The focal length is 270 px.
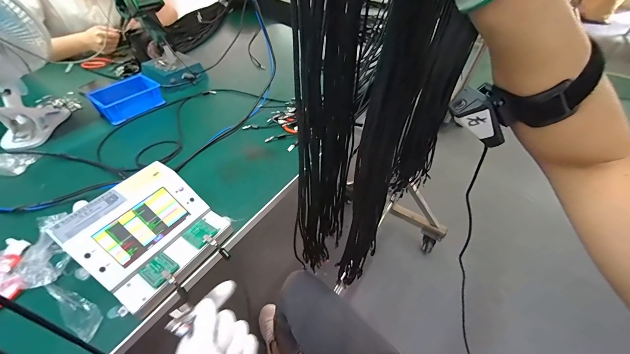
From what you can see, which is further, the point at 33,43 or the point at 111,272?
the point at 33,43

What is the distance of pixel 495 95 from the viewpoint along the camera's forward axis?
24.4 centimetres

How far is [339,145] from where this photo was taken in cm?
53.2

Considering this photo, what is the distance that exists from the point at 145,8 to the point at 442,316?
1.544 m

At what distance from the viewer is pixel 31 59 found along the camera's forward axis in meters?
0.582

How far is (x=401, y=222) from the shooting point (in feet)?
4.199

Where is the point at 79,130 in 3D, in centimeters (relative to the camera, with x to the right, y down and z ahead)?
(-56.6, -11.1, 65.6)

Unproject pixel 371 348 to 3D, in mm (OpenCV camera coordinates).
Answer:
(110, 337, 536)

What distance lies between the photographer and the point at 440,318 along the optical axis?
3.983 feet

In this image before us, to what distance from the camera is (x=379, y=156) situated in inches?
37.29

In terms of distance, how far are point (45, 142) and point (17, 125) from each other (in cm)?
10.7

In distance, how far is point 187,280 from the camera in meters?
0.382

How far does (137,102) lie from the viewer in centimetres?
68.6

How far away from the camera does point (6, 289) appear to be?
1.240 feet

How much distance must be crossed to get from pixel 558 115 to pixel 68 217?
0.576 meters

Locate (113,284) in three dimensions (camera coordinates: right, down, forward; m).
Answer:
(-0.268, 0.143, 0.362)

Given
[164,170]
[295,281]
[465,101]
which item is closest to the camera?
[465,101]

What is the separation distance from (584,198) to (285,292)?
0.553 m

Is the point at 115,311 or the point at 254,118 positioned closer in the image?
the point at 115,311

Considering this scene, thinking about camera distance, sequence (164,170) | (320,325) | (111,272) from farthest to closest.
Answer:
(320,325) > (164,170) > (111,272)

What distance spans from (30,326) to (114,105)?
0.467 metres

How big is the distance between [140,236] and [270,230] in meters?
0.671
